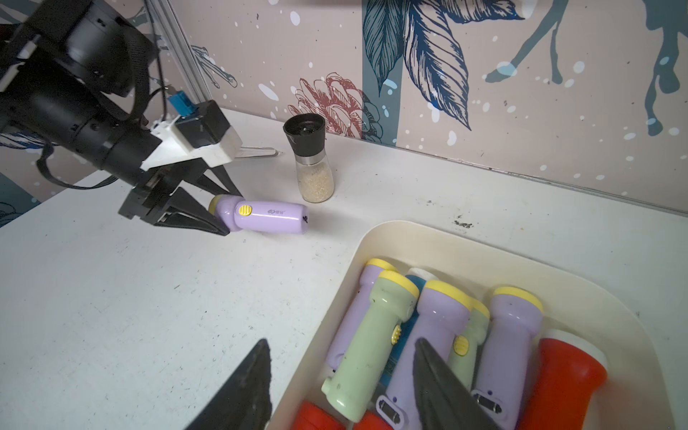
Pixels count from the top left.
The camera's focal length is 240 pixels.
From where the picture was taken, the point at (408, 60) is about 44.3 centimeters away.
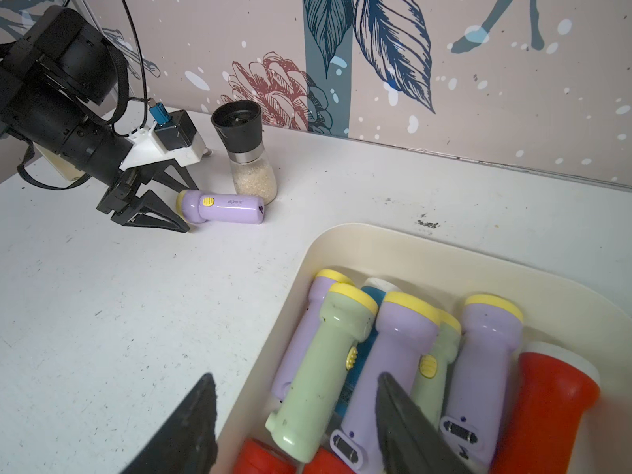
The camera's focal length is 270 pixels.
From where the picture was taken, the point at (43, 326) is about 30.3 centimeters away.
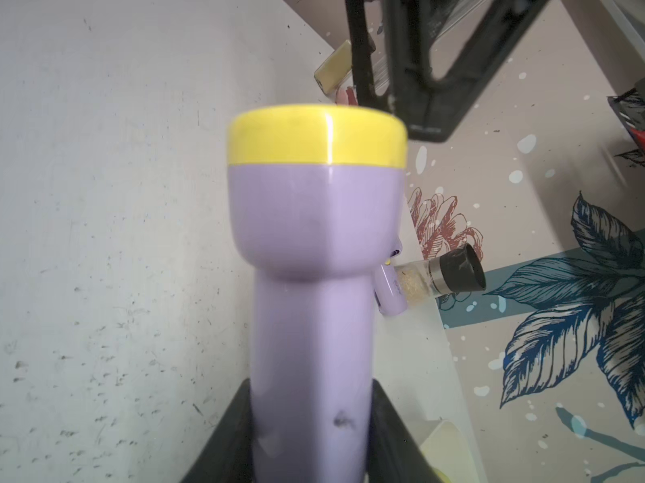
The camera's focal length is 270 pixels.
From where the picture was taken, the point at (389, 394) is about 36.0 centimeters away.
